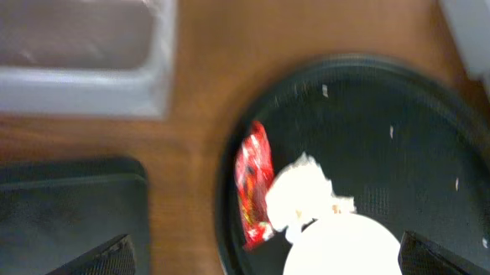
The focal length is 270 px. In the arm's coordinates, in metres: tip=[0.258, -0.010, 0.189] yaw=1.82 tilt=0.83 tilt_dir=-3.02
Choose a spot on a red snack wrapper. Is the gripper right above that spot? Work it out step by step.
Red snack wrapper: pixel (254, 170)
Going straight down, the gripper lands at: (242, 253)
Error right in the image: about 0.008 m
Error up in the image: about 0.075 m
Image right, in the arm's axes = (cos(yaw), sin(yaw)) = (cos(1.82), sin(1.82)) = (-0.247, 0.969)
Image up, in the arm's axes = (-sin(yaw), cos(yaw)) = (-0.969, -0.247)
Move = error right * image right + error up * image up = 0.008 * (-0.247, 0.969) + 0.075 * (-0.969, -0.247) = (-0.075, -0.011) m
Target = tip + move = (0.258, -0.010) + (-0.075, -0.011) = (0.183, -0.021) m
Distance to move = sqrt((-0.075)^2 + (-0.011)^2) = 0.076 m
Lined up (within 0.02 m)? 0.076 >= 0.02, so no
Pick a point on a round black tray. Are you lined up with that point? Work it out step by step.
Round black tray: pixel (431, 180)
Going straight down, the gripper lands at: (242, 253)
Error right in the image: about 0.227 m
Error up in the image: about 0.085 m
Image right, in the arm's axes = (cos(yaw), sin(yaw)) = (cos(1.82), sin(1.82)) = (-0.247, 0.969)
Image up, in the arm's axes = (-sin(yaw), cos(yaw)) = (-0.969, -0.247)
Move = error right * image right + error up * image up = 0.227 * (-0.247, 0.969) + 0.085 * (-0.969, -0.247) = (-0.138, 0.199) m
Target = tip + move = (0.258, -0.010) + (-0.138, 0.199) = (0.120, 0.189) m
Distance to move = sqrt((-0.138)^2 + 0.199^2) = 0.242 m
Lined up (within 0.02 m)? 0.242 >= 0.02, so no
